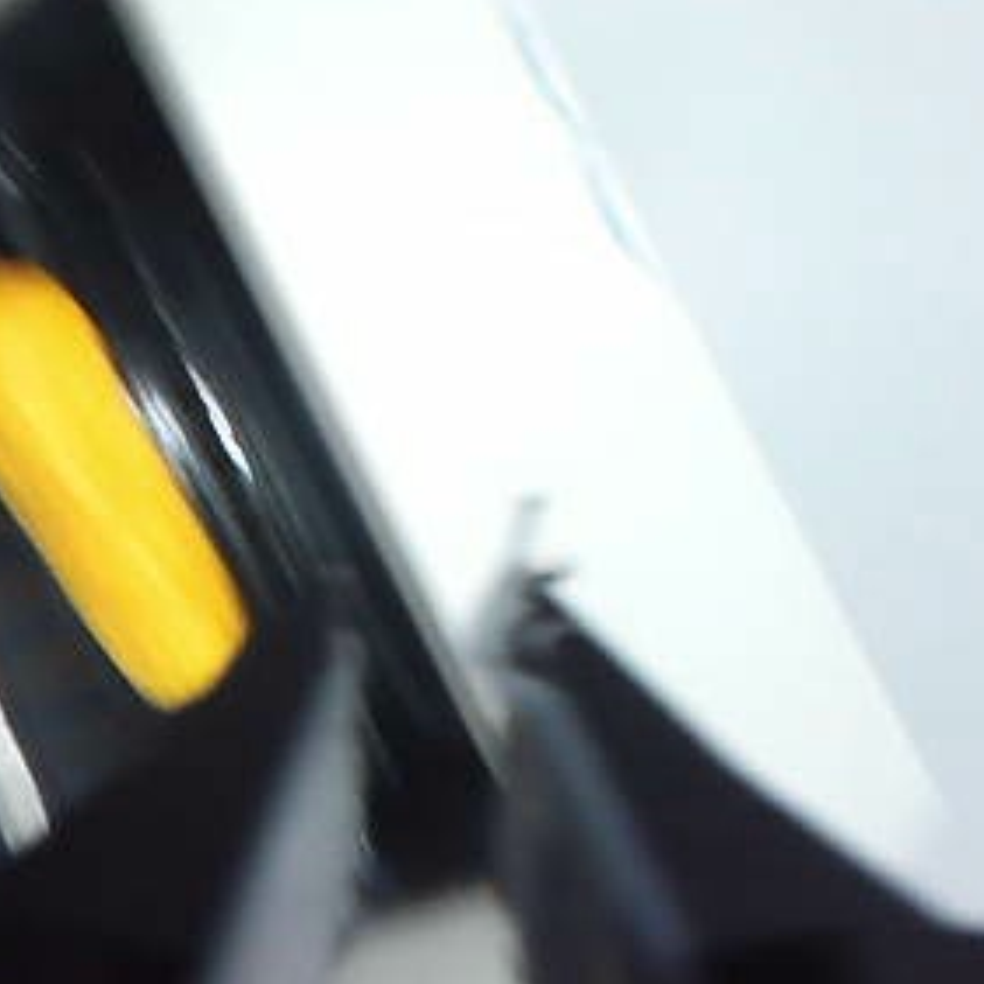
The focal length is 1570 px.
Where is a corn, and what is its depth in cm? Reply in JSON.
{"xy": [89, 477], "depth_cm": 40.4}
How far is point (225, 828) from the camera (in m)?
0.088
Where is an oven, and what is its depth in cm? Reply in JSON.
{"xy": [481, 250], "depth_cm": 42.8}
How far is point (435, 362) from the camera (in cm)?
38.5
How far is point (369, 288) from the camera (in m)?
0.378
